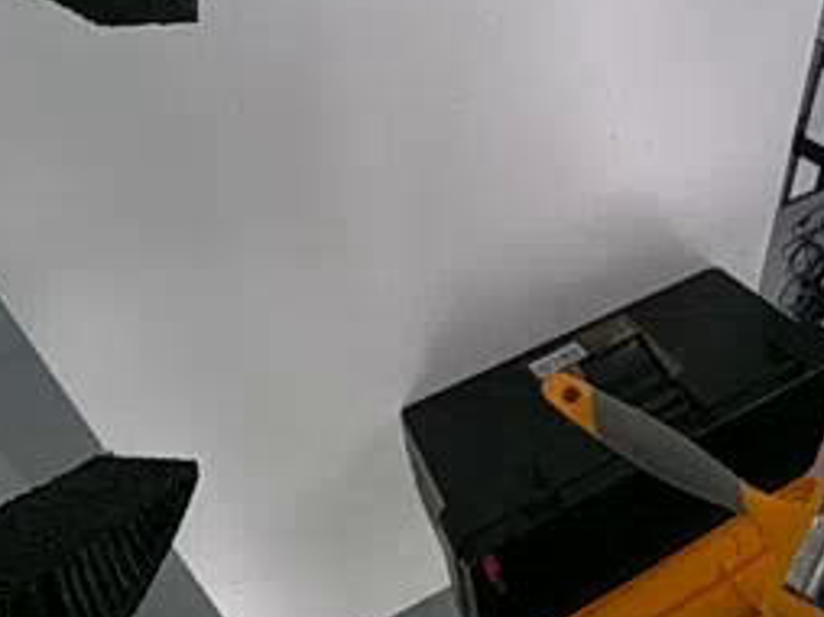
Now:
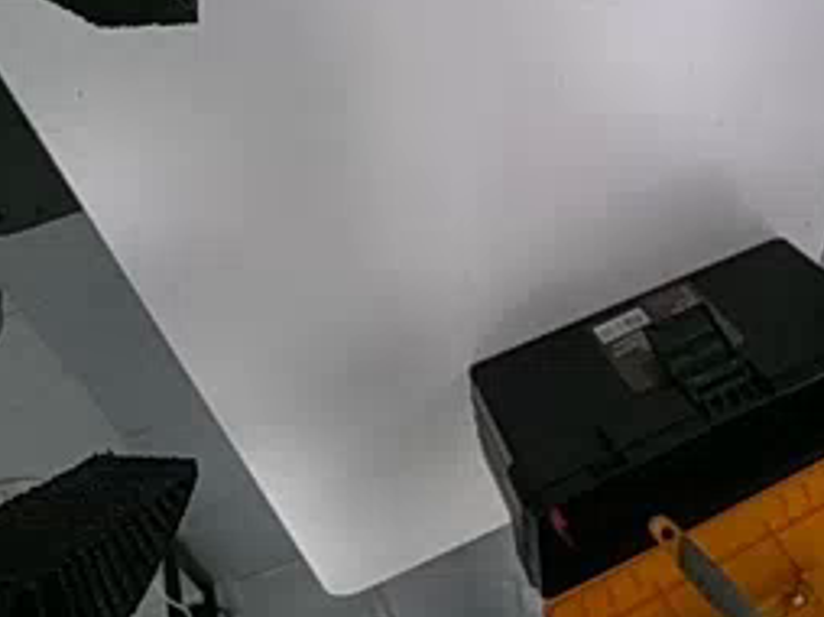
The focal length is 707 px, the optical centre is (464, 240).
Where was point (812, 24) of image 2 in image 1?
[727, 47]
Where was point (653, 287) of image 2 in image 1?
[591, 321]
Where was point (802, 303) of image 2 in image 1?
[739, 330]
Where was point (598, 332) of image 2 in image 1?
[534, 368]
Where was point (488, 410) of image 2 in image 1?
[421, 455]
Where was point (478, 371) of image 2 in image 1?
[410, 414]
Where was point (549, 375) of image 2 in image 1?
[483, 414]
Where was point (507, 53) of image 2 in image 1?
[417, 73]
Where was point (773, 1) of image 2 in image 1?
[686, 24]
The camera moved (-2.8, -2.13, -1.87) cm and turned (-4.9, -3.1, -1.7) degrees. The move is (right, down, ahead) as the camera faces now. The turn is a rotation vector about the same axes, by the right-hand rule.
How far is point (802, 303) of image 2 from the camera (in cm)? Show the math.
In image 1: (739, 330)
Lens distortion: small
With the camera's turn undone = (739, 330) rotated by (4.9, 3.1, 1.7) degrees = (780, 279)
Shift in y = 279 - 303 = -24 px
Pixels from centre = 279 - 240 = 39 px
Depth = (focal length * move down - pixels from centre * move ahead) / shift = (707 * (-2.13) - 39 * (-1.87)) / (-24) = (-1505.91 - (-72.93)) / (-24) = -1432.98 / (-24) = 59.7 cm
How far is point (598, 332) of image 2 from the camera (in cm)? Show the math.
In image 1: (534, 368)
Lens distortion: small
With the camera's turn undone = (534, 368) rotated by (4.9, 3.1, 1.7) degrees = (569, 310)
Shift in x = 569 - 598 = -29 px
Pixels from centre = 569 - 464 = 105 px
Depth = (focal length * move right - pixels from centre * move ahead) / shift = (707 * (-2.8) - 105 * (-1.87)) / (-29) = (-1979.6 - (-196.35)) / (-29) = -1783.25 / (-29) = 61.5 cm
